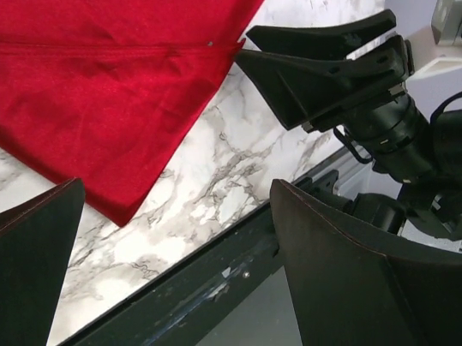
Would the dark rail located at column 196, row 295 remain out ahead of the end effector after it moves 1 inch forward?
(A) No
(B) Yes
(B) Yes
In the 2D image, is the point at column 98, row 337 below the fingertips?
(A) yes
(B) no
(A) yes
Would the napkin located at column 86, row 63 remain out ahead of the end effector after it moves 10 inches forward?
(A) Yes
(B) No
(B) No
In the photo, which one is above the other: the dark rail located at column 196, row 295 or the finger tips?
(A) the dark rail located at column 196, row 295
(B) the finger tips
(B) the finger tips
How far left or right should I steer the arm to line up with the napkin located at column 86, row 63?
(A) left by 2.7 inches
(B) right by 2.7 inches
(A) left by 2.7 inches
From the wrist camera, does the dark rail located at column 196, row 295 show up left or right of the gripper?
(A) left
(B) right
(B) right
